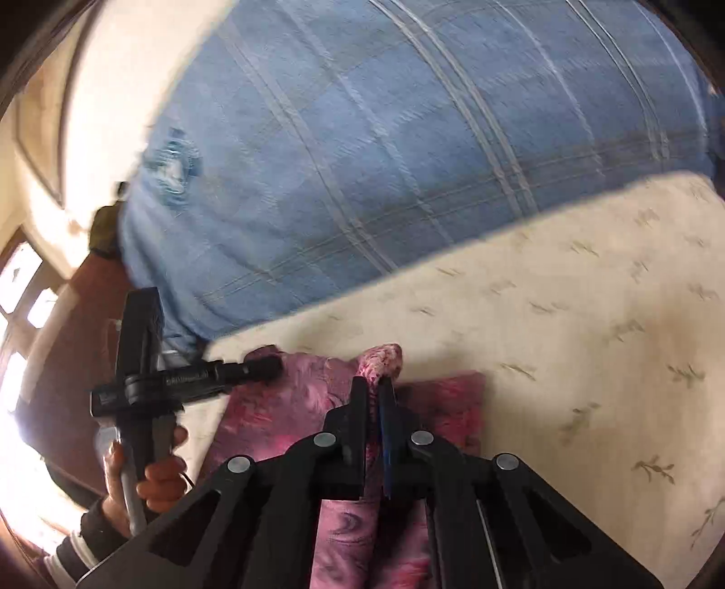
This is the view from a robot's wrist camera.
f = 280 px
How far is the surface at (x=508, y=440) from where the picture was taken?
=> 0.116 m
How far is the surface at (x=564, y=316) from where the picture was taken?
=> 0.133 m
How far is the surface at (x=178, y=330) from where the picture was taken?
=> 0.579 m
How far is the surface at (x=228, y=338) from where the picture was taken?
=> 0.490 m
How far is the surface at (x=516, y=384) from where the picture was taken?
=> 0.132 m
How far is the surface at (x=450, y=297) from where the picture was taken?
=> 0.207 m
